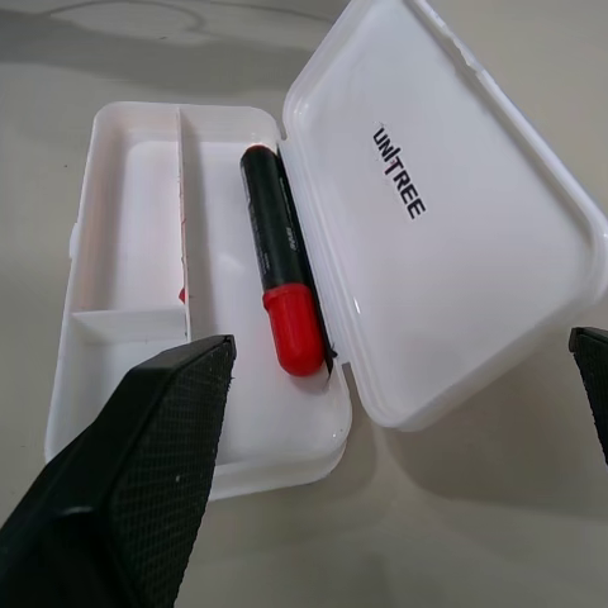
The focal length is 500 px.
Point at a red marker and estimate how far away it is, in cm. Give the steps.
Location: (289, 304)
Edge pixels: (259, 265), (301, 255)
Size in pixels = √((301 - 259)² + (265 - 255)²) = 43 px
Actual size ≈ 1.7 cm
Depth = focal length × actual size / size in pixels = 500 × 1.7 / 43 = 19.8 cm
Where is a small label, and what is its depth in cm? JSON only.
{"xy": [395, 171], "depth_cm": 18.7}
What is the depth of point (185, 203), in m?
0.23
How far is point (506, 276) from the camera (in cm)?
13.6
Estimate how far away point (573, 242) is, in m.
0.12
